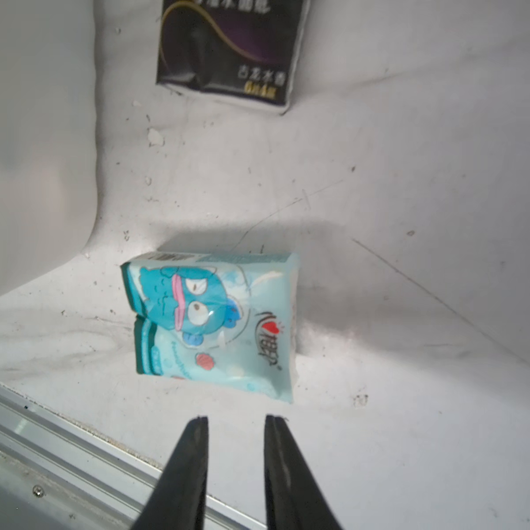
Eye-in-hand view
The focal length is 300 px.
To face the teal packet located at (213, 321) head-on, the arm should shift in its camera frame up.
The approach-axis offset between the TCP and the teal packet located at (213, 321) is 3 centimetres.
With respect to the gripper tips, the lateral displacement of the teal packet located at (213, 321) is 1 centimetre to the left.
